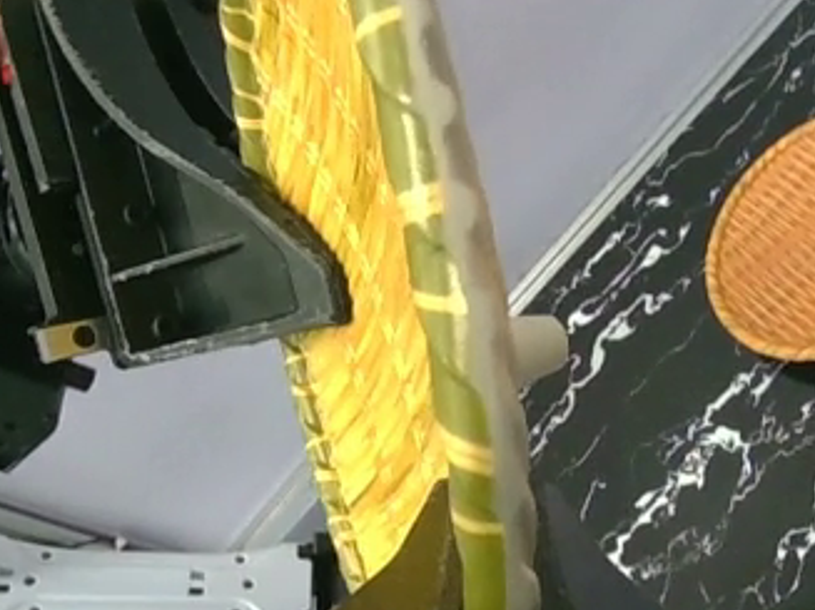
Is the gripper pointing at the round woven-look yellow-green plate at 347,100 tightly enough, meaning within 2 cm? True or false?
False.
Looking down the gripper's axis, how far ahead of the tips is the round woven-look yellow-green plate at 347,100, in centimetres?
6.5 cm in the pointing direction.
